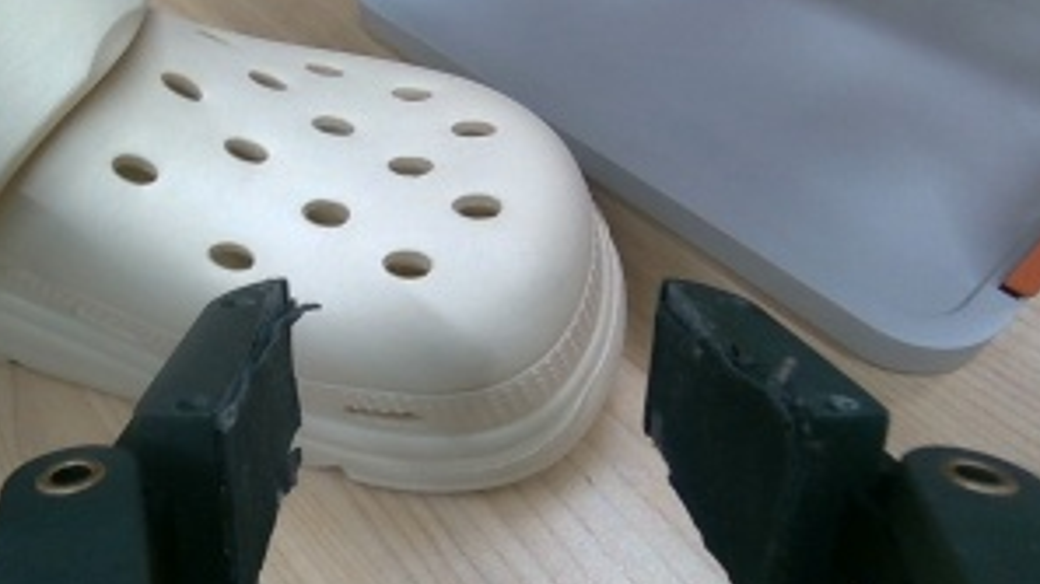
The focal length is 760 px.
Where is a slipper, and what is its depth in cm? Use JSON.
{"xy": [194, 159], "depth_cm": 16.0}
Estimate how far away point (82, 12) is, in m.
0.152
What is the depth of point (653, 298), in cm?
21.3
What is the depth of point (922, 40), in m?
0.244
